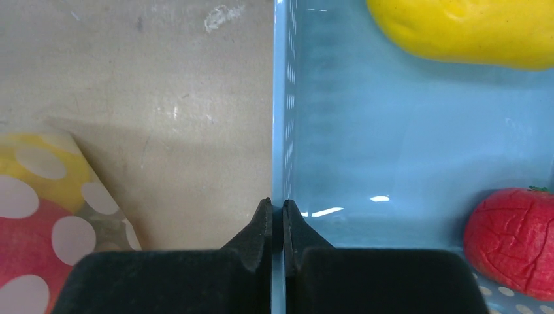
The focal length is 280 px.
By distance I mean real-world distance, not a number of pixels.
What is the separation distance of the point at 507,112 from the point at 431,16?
10.5cm

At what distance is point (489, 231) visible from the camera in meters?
0.18

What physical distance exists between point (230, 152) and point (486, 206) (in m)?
0.19

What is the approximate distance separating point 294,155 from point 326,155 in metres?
0.03

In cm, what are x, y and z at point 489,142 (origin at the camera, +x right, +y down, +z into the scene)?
(14.9, -1.3, 20.2)

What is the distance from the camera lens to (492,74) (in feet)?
0.63

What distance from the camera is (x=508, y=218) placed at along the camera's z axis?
0.565 feet

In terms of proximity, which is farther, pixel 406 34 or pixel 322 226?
pixel 322 226

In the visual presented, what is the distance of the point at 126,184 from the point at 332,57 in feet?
0.66

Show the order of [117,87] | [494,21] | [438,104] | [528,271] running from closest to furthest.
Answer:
[494,21] → [528,271] → [438,104] → [117,87]

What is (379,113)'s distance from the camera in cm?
20.6

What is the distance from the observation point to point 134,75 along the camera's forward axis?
8.84 inches

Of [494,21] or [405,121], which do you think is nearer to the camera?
[494,21]

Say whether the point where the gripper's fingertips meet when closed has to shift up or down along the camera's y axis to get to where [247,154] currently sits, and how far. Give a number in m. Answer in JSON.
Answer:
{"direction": "up", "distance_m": 0.031}

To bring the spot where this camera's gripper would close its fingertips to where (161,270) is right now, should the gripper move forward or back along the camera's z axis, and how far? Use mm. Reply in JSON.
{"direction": "back", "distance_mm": 115}

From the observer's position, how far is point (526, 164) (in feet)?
0.66

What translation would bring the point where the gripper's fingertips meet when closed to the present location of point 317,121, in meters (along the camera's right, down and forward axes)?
(0.028, -0.055, 0.062)

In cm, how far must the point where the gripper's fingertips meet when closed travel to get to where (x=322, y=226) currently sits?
8.7

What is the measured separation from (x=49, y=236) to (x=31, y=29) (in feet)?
0.58

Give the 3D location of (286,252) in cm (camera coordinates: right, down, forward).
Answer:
(0.1, 2.7, 8.2)

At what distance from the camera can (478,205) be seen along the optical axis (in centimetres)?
19.6

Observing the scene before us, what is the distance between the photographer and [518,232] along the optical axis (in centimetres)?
16.5

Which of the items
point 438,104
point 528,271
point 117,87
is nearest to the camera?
point 528,271

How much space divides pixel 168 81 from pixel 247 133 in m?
0.07

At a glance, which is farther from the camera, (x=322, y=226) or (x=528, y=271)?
(x=322, y=226)

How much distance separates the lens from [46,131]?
9.55 inches

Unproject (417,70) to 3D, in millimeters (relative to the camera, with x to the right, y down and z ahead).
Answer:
(95, -63, 198)
